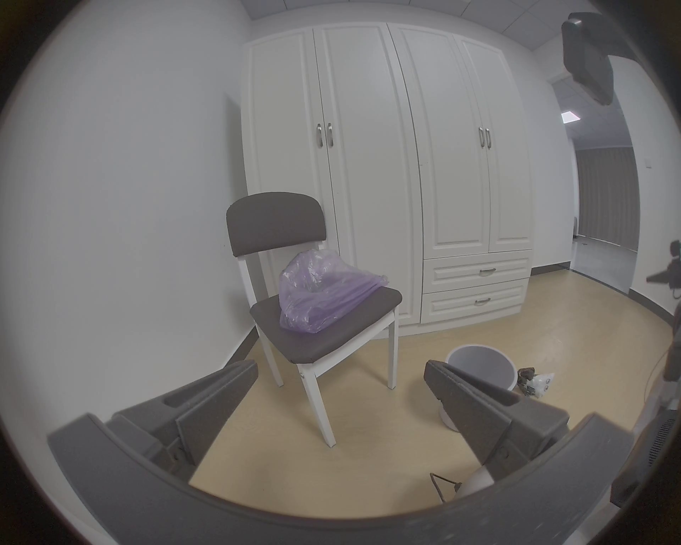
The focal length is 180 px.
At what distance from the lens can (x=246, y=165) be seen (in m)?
0.727

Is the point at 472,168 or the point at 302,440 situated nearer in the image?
the point at 302,440

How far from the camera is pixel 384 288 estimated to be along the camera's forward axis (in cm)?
59.0

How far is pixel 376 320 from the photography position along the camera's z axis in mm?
459

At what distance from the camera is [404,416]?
1.768 feet

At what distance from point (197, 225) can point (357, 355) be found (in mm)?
1003

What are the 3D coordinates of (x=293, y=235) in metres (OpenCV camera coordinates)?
(-0.176, -0.142, 0.671)

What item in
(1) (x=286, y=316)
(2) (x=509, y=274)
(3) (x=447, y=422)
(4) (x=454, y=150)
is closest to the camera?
(1) (x=286, y=316)

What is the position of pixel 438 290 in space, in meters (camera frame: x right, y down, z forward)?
(0.512, 0.088, 0.892)

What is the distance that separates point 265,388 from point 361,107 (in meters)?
1.337

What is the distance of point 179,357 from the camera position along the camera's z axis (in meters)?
0.514

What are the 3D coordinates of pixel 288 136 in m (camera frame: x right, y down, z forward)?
(-0.229, -0.610, 0.688)

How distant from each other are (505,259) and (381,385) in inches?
37.53

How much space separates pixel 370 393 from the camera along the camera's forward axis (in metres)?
0.664

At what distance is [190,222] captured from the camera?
0.656m

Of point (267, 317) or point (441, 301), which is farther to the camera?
point (441, 301)

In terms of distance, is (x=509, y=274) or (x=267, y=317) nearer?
(x=267, y=317)

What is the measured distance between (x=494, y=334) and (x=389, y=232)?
2.790 feet

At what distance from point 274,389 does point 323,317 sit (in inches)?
23.75

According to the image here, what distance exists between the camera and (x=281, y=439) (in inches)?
19.38

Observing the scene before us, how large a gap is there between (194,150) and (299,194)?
607 millimetres

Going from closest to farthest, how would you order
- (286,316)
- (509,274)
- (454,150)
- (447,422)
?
(286,316)
(447,422)
(454,150)
(509,274)

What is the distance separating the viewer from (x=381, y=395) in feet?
2.113
